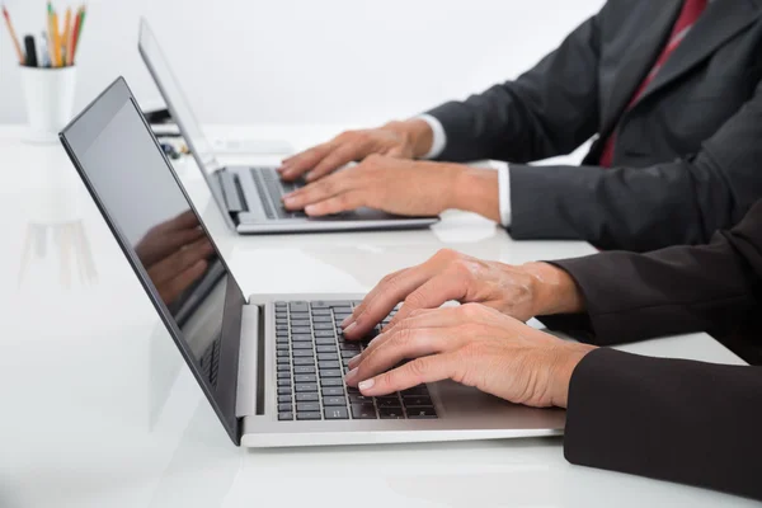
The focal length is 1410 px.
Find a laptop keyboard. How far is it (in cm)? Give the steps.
Position in the image: (328, 368)
Endpoints: (276, 325), (429, 418)
Apparent size = sqrt((429 - 276)^2 + (418 - 325)^2) = 179 px
Actual size ≈ 13.1 cm
Depth = focal length * actual size / apparent size = 1410 * 13.1 / 179 = 103.2 cm
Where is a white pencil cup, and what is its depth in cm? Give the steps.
Position in the image: (48, 100)
Endpoints: (45, 142), (51, 69)
Apparent size = sqrt((51 - 45)^2 + (142 - 69)^2) = 73 px
Actual size ≈ 8.4 cm
Depth = focal length * actual size / apparent size = 1410 * 8.4 / 73 = 162.2 cm
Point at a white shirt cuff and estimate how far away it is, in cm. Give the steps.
Position in the image: (504, 192)
Endpoints: (502, 163), (506, 226)
Apparent size = sqrt((506 - 502)^2 + (226 - 163)^2) = 63 px
Actual size ≈ 6.4 cm
Depth = focal length * actual size / apparent size = 1410 * 6.4 / 63 = 143.2 cm
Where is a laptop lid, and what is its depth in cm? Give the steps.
Position in the image: (163, 240)
Endpoints: (97, 100), (239, 441)
Apparent size = sqrt((239 - 97)^2 + (441 - 100)^2) = 369 px
Actual size ≈ 25.8 cm
Depth = focal length * actual size / apparent size = 1410 * 25.8 / 369 = 98.6 cm
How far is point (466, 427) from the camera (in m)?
0.97
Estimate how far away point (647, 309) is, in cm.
115.1
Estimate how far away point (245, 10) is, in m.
2.40
